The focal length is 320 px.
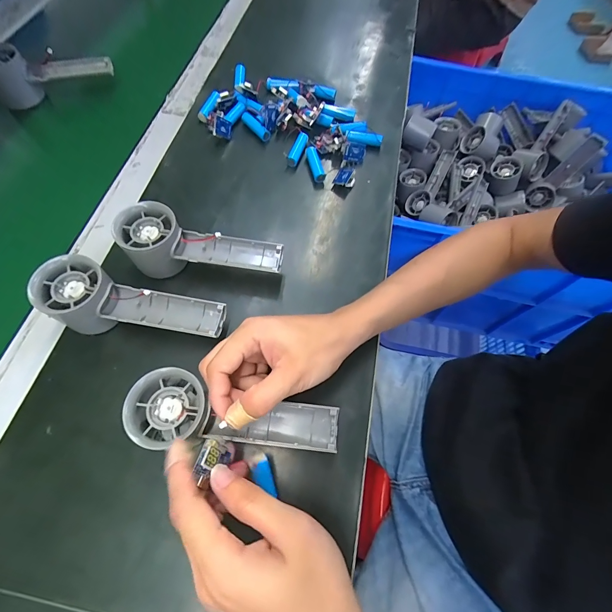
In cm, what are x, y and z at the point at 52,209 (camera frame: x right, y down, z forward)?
(-60.3, -22.9, 76.5)

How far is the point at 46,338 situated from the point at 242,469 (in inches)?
9.00

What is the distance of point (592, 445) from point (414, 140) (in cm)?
59.6

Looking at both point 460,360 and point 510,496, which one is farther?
point 460,360

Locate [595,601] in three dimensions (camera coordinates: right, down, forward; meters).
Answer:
(0.225, 0.229, 0.250)

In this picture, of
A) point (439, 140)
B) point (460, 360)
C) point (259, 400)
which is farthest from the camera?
point (439, 140)

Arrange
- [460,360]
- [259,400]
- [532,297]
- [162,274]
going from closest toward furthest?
[259,400], [162,274], [460,360], [532,297]

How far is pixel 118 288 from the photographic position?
0.993ft

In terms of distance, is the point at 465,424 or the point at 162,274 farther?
the point at 465,424

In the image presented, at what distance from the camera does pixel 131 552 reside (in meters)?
0.239

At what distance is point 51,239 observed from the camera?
792 mm

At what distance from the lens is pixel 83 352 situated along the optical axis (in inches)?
12.03

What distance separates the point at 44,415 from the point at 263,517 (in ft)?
0.736

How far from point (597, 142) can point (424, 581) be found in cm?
76.8

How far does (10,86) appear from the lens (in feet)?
1.389

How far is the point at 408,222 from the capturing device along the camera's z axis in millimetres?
511

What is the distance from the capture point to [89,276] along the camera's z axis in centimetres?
28.7

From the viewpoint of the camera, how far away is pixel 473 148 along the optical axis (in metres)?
0.670

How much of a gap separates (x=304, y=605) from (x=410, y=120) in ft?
2.398

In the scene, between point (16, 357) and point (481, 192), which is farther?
point (481, 192)

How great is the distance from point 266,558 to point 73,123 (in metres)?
0.677

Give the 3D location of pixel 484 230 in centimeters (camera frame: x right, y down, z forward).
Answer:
(19.0, -8.0, 34.1)

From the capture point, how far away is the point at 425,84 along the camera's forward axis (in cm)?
72.4
